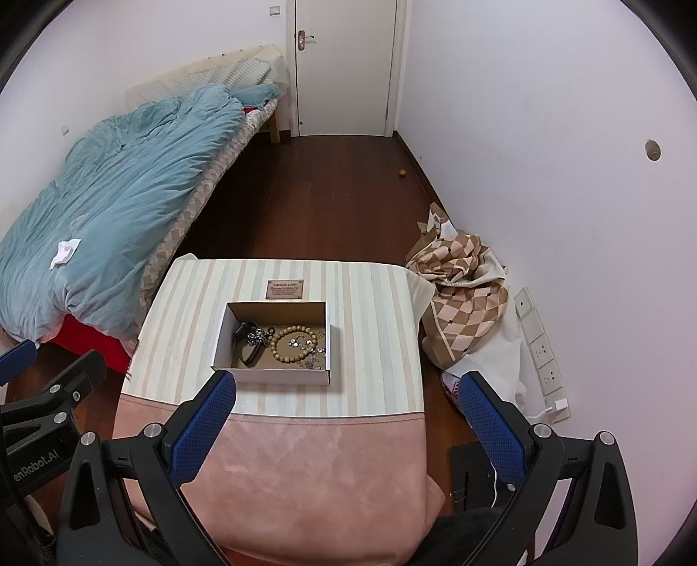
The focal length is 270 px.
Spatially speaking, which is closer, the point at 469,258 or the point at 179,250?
the point at 469,258

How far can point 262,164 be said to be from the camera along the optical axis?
5.838 ft

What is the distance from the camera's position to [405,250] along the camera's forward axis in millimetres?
1268

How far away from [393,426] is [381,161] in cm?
191.3

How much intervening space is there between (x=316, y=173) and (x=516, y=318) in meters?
1.503

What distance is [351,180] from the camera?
1.646 meters

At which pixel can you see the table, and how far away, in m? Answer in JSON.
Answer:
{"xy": [374, 304], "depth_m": 0.522}

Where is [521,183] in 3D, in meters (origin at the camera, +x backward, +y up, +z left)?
(-0.688, 0.370, -0.571)

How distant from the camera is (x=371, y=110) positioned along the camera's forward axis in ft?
6.419

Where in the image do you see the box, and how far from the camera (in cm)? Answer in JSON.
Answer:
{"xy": [227, 325], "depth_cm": 42.2}

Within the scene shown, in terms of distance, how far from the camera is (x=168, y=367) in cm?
41.7

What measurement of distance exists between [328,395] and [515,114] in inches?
39.20

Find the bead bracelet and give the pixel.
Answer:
[292,343]

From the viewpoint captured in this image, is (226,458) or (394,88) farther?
(394,88)

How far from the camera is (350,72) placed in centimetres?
164.3

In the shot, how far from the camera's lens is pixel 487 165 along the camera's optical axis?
0.872 m

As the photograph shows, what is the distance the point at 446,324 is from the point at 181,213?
90.9 cm

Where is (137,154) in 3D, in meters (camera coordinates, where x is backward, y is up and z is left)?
(-0.847, 0.671, 0.993)

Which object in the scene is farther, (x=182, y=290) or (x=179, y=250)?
(x=179, y=250)

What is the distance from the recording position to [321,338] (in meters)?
0.471
